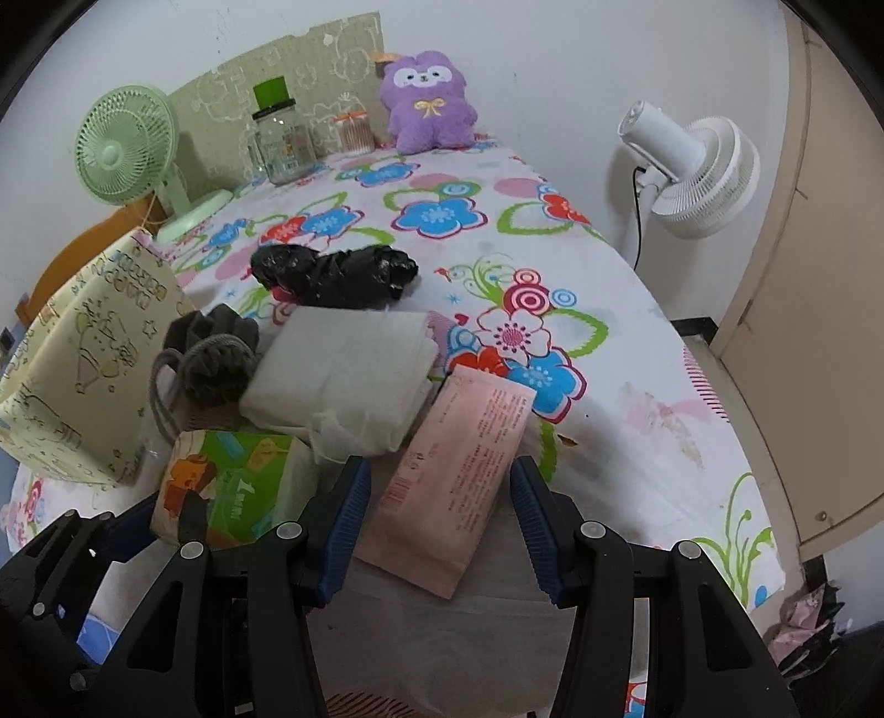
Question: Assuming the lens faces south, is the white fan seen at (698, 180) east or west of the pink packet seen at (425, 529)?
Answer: west

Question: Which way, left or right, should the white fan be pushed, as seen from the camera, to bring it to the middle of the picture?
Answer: left

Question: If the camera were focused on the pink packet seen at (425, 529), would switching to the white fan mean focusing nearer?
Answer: no

